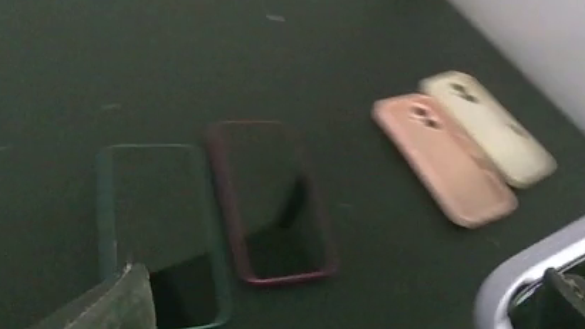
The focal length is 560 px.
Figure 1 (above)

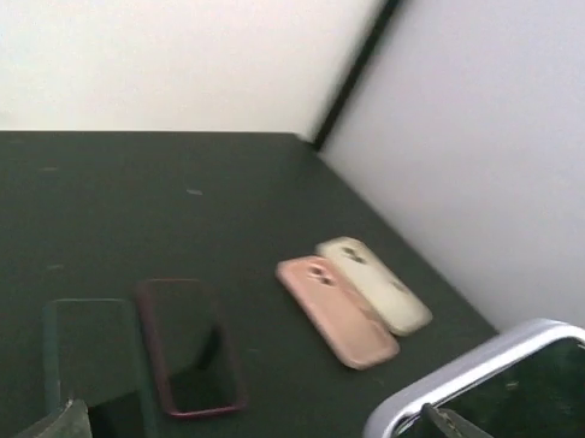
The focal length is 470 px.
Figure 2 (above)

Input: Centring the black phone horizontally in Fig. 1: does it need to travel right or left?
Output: Right.
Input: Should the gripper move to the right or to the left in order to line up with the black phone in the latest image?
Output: Left.
